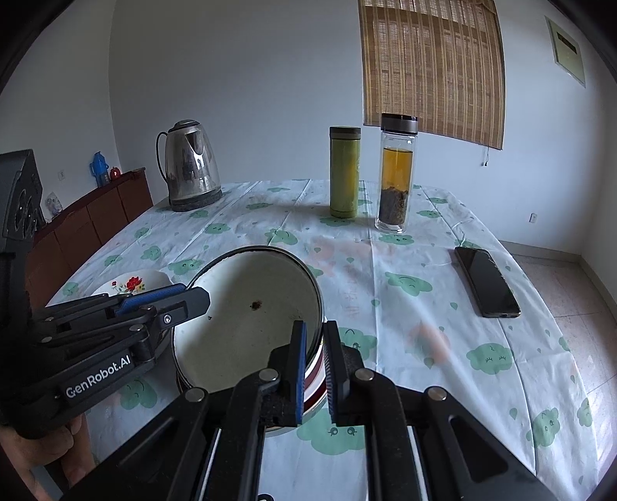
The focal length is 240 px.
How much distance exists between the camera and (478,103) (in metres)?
1.204

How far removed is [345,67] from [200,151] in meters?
1.385

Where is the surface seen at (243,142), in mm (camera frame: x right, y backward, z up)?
(-511, -1709, 865)

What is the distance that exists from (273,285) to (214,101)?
6.540ft

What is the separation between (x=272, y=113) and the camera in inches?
61.36

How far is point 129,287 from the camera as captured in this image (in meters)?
0.271

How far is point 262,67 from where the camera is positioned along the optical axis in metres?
1.360

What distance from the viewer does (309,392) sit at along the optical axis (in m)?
0.129

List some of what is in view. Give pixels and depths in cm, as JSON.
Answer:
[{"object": "table", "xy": [443, 293], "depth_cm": 28.4}]

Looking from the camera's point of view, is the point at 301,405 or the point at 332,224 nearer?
the point at 301,405

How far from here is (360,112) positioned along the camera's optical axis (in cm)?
146.8

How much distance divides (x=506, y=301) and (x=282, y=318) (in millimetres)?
315

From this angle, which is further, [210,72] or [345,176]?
[210,72]

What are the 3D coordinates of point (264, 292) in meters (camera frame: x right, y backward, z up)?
(-0.031, -0.162, -0.029)

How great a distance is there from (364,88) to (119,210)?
2332 millimetres

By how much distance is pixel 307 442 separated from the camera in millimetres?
146

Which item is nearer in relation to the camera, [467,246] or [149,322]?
[149,322]

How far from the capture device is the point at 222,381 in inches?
5.24
